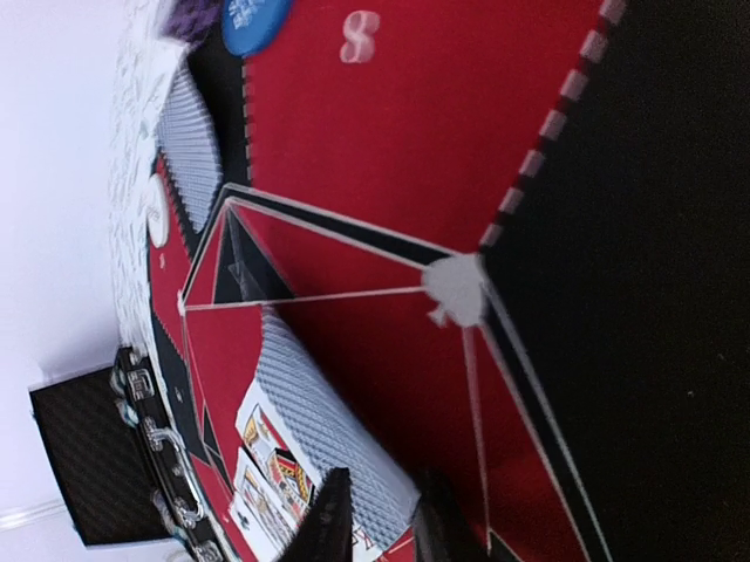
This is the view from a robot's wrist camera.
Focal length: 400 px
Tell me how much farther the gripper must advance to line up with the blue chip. Projected onto the approach axis, the distance from the fingertips to the blue chip comes to 3.0 in.
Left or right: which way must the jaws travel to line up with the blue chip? From the hand's current position, the blue chip is to the left.
